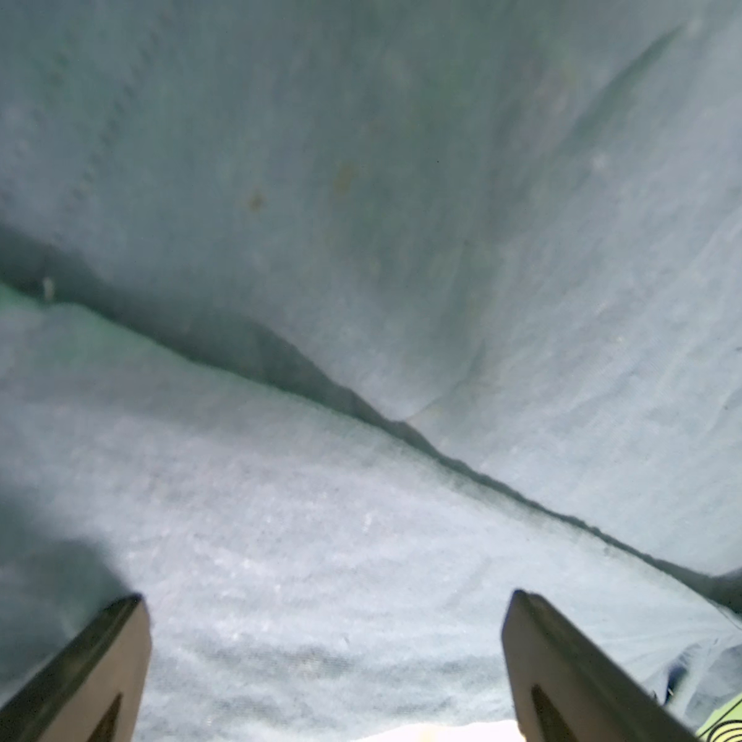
gripper has to go left to reach the cloth located at <519, 256>? Return JSON. Answer: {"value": false}
How far ahead of the fingertips is the cloth located at <519, 256>, measured along the gripper's pointing direction? Answer in millimeters. Return JSON. Answer: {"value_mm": 28}
up or down, gripper frame, gripper line to the cloth located at <519, 256>, how far
Answer in millimeters. Return JSON. Use signs: + is up. Answer: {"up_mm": 69}
